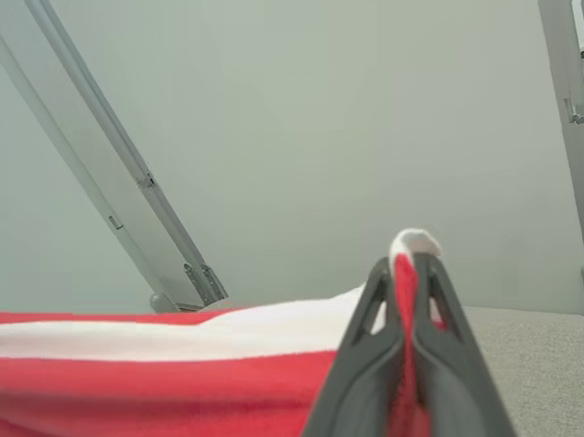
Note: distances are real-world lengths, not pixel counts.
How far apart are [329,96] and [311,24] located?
0.114m

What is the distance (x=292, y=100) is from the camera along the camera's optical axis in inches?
33.88

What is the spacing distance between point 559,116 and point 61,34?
1018mm

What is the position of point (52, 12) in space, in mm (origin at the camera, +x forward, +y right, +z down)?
(1121, -485, -425)

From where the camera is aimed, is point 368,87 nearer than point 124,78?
Yes

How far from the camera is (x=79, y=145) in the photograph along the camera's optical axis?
122.1cm

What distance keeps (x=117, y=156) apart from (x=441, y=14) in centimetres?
82.0

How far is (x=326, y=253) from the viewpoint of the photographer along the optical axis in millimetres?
1019

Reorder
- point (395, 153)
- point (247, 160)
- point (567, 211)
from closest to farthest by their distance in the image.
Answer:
point (567, 211)
point (395, 153)
point (247, 160)

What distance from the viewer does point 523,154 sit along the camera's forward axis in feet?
2.143

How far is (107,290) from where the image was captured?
1.229 m

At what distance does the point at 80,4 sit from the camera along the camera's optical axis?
1046mm

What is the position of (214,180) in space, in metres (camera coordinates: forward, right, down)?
(1.108, -0.158, -0.080)

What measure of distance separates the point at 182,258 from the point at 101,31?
1.760 feet

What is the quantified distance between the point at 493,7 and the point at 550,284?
0.435 meters

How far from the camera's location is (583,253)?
26.36 inches

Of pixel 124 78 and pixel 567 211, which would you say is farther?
pixel 124 78

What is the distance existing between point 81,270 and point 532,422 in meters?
1.063

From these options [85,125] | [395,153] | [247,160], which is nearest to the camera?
[395,153]

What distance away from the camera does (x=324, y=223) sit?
3.206ft

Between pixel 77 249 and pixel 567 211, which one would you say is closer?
pixel 567 211

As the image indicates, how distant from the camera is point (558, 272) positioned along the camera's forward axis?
0.710m

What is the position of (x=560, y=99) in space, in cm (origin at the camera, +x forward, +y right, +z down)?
(58.7, 34.8, -15.6)
